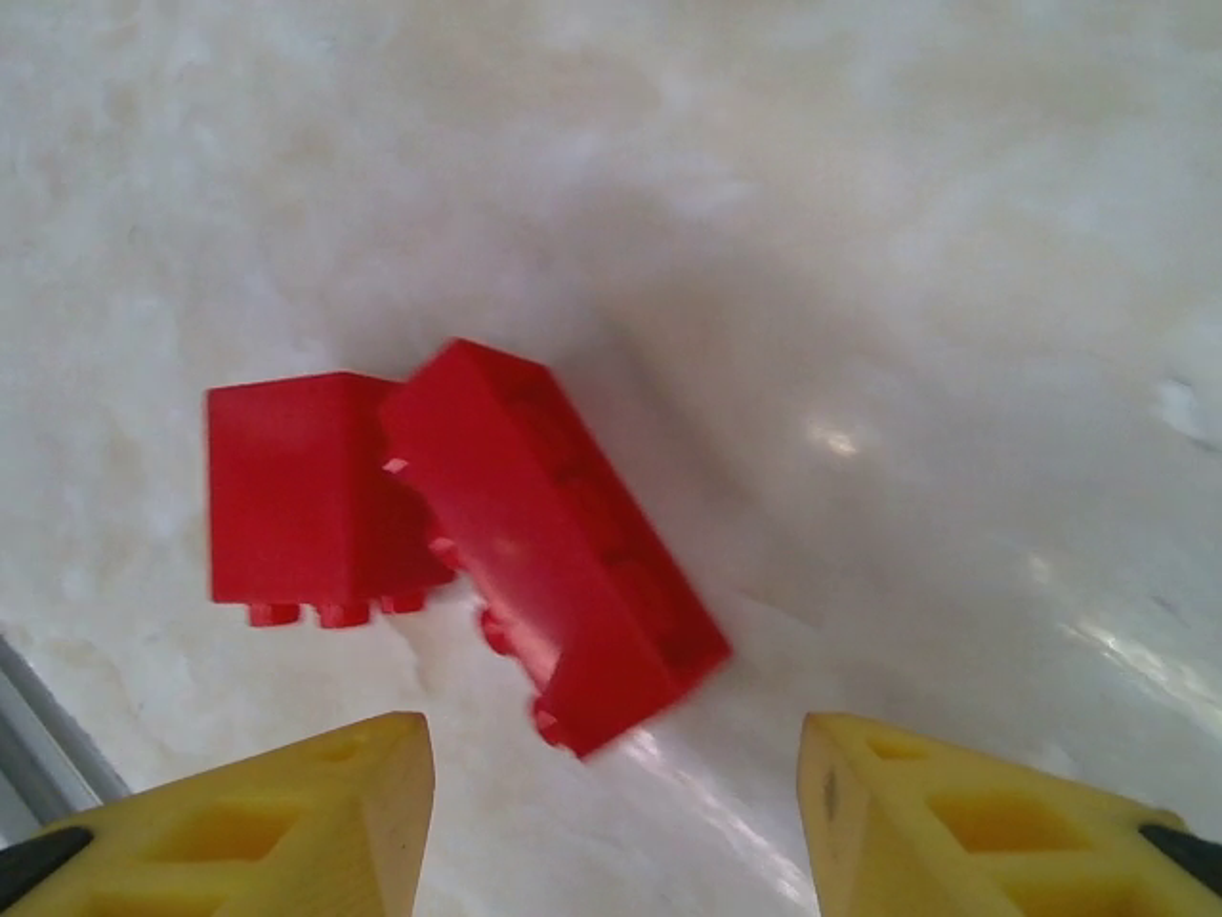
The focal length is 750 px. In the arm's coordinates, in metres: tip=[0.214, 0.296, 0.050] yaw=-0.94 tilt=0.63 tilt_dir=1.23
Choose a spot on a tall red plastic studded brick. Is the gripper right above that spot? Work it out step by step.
Tall red plastic studded brick: at (613, 639)
Where the gripper would land: (642, 730)
Gap right in the image: about -0.005 m
Gap up in the image: about 0.012 m
Image right, in the arm's axes = (cos(yaw), sin(yaw)) = (cos(-0.94), sin(-0.94)) = (0.590, -0.808)
Image up, in the arm's axes = (-sin(yaw), cos(yaw)) = (0.808, 0.590)
Move = gap right * image right + gap up * image up = -0.005 * (0.590, -0.808) + 0.012 * (0.808, 0.590) = (0.007, 0.011) m
New position = tip + move = (0.214, 0.296) + (0.007, 0.011) = (0.221, 0.307) m
Length of the move = sqrt(0.007^2 + 0.011^2) = 0.013 m
Lined up (within 0.02 m)? 0.013 < 0.02, so yes
